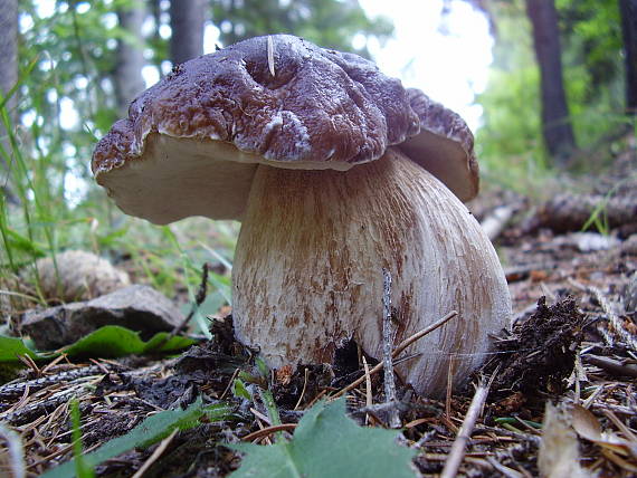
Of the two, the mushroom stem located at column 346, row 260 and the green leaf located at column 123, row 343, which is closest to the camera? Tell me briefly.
Should be the mushroom stem.
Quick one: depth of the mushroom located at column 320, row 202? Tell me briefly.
Estimated at 20.4 cm.
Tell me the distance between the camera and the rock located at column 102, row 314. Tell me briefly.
25.5 cm.
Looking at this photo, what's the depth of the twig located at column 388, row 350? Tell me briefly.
Roughly 16.8 cm.
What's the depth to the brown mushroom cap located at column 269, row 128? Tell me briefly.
Roughly 16.7 cm.
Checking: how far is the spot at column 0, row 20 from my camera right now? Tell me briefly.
Somewhere near 27.6 cm.
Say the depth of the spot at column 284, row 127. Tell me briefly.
About 16.8 cm from the camera.
